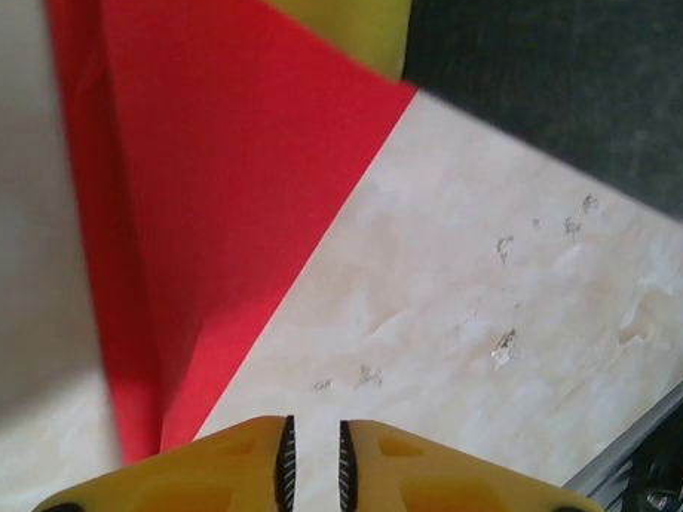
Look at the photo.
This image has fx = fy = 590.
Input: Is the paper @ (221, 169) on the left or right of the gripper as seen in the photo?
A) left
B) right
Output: A) left
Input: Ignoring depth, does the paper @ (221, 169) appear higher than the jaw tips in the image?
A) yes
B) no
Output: A) yes
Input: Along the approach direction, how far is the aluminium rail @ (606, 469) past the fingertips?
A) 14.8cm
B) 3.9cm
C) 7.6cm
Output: A) 14.8cm
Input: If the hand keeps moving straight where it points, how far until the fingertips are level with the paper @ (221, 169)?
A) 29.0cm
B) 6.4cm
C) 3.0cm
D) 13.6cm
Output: C) 3.0cm
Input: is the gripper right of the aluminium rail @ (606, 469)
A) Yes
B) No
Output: B) No
